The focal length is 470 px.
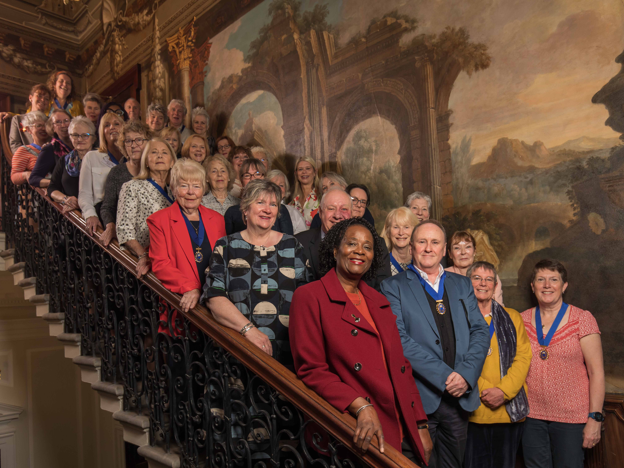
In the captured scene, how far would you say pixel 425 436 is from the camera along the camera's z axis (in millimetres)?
2274

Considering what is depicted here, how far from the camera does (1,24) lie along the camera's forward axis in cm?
959

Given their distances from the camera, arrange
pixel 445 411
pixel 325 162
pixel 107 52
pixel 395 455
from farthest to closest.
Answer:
pixel 107 52 > pixel 325 162 > pixel 445 411 > pixel 395 455

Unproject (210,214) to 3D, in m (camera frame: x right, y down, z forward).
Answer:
(-0.66, -0.13, 3.04)

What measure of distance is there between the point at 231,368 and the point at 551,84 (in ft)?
10.8

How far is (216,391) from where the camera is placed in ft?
8.29

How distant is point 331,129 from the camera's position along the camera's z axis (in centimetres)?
565

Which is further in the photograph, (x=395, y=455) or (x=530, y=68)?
(x=530, y=68)

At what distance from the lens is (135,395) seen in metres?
3.21

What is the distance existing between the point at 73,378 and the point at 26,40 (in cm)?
710

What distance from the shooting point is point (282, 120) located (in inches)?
251

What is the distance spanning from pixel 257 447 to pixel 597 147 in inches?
124

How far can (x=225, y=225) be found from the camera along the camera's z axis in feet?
10.4

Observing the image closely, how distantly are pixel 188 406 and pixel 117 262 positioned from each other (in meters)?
1.23

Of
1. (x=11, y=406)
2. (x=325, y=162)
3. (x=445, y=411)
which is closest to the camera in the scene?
(x=445, y=411)

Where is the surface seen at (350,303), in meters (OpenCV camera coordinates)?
(0.17, 0.31, 2.09)

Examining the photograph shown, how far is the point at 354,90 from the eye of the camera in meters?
5.41

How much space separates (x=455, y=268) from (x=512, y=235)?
2.12 feet

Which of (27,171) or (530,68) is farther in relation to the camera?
(27,171)

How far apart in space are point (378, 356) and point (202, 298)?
0.98m

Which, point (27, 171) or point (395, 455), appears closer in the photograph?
point (395, 455)

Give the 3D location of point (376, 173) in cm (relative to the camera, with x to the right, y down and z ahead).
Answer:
(71, -65, 509)

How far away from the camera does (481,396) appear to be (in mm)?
2809
